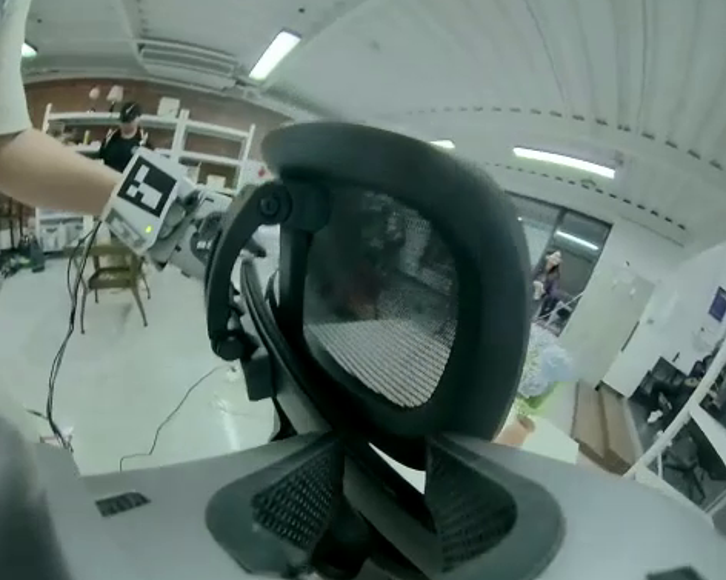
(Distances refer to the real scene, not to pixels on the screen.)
* **measured distance the spot at pixel (543, 196) to the spot at pixel (522, 208):** 51 cm
* **range the spot at pixel (206, 397) to the spot at pixel (569, 328):** 444 cm
* **3D dist the spot at pixel (576, 268) to the spot at pixel (536, 262):** 76 cm
